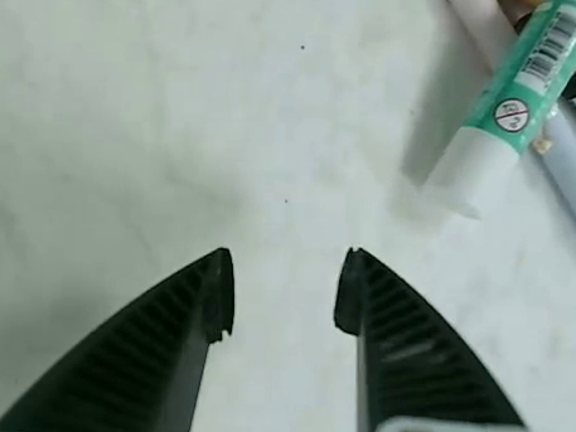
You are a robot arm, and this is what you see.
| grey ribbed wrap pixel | No grey ribbed wrap visible. |
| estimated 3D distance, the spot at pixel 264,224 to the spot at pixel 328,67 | 5 cm. |
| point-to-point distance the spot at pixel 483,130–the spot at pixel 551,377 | 9 cm. |
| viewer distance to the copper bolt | Copper bolt not visible. |
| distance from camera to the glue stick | 17 cm. |
